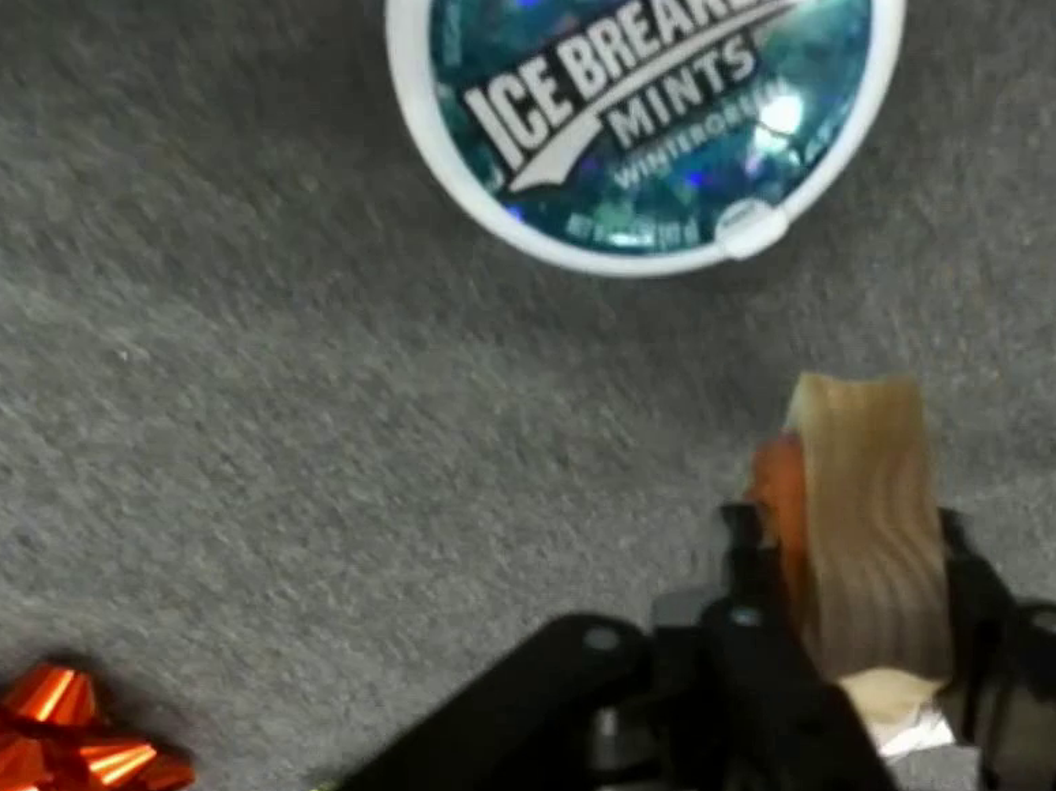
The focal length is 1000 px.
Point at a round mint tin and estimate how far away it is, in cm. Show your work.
Location: (649, 109)
Edges: (405, 125), (871, 125)
Apparent span = 871 - 405 = 466 px
Physical span: about 7.6 cm
Depth = focal length * physical span / apparent span = 1000 * 7.6 / 466 = 16.3 cm
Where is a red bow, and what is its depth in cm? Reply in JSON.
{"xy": [22, 783], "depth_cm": 22.3}
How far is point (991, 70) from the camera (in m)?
0.182
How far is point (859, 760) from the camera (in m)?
0.093
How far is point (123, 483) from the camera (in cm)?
20.5
